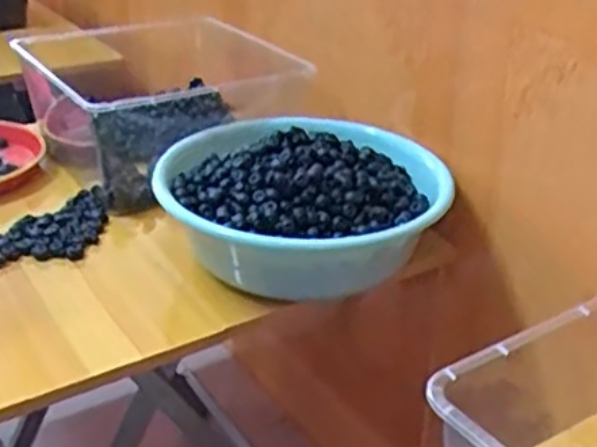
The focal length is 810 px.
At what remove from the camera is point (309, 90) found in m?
1.044

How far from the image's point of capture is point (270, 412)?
1.394 metres

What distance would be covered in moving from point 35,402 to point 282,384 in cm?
85.6

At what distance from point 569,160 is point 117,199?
1.635 ft

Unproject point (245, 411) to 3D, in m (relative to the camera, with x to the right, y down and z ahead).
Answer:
(-0.097, 0.345, 1.506)

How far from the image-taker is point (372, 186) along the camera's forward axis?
823mm

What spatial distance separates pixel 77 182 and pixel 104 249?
0.542 feet

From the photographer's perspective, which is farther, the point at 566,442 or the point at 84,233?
the point at 84,233

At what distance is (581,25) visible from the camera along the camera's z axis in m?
0.711

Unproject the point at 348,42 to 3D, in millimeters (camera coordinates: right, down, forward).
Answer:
(64, -229, 1023)

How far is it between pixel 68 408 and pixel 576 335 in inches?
33.28

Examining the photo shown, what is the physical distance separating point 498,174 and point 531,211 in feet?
0.187

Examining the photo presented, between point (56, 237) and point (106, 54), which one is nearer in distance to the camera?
point (56, 237)

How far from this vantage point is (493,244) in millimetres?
860

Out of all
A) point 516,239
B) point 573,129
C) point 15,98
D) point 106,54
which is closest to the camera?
point 573,129

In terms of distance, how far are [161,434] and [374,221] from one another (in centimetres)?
62.9

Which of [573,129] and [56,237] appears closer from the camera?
[573,129]

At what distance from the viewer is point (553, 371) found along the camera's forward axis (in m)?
0.747

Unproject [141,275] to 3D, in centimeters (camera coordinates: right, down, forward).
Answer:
(-17.0, 5.6, 88.3)

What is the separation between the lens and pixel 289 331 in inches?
58.05

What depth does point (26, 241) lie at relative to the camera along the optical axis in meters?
0.863

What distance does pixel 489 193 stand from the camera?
0.860m

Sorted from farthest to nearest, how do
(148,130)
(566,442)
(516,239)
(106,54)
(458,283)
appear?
1. (106,54)
2. (148,130)
3. (458,283)
4. (516,239)
5. (566,442)
